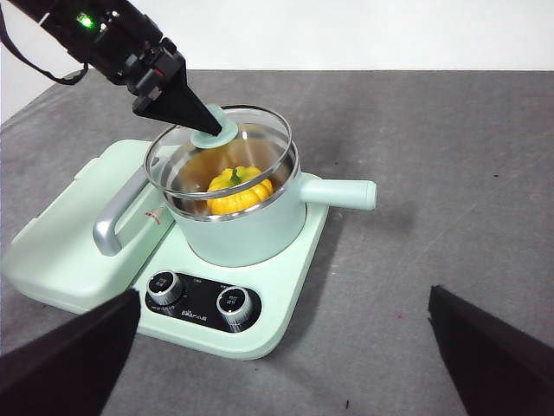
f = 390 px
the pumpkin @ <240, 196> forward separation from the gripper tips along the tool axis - 27 centimeters
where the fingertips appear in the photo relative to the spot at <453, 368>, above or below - above
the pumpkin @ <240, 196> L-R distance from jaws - left by 4 centimeters
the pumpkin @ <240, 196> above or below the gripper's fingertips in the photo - above
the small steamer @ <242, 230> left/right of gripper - left
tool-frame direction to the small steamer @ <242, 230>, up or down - down
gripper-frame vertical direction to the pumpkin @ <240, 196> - down
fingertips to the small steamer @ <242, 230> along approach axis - 26 centimeters
